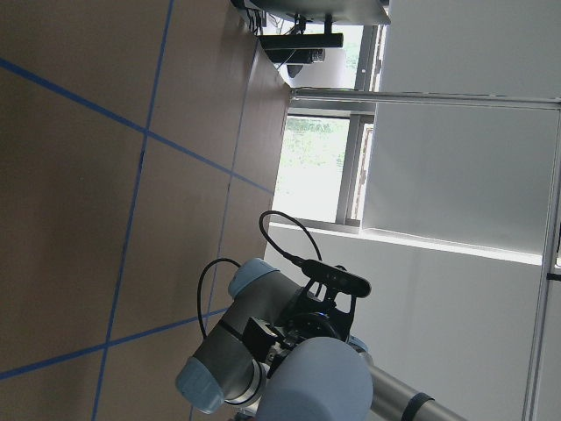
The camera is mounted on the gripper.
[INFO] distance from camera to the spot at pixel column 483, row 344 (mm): 2258
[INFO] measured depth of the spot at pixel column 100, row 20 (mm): 619
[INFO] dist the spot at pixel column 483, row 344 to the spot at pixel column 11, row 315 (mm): 2347
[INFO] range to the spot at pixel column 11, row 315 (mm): 544
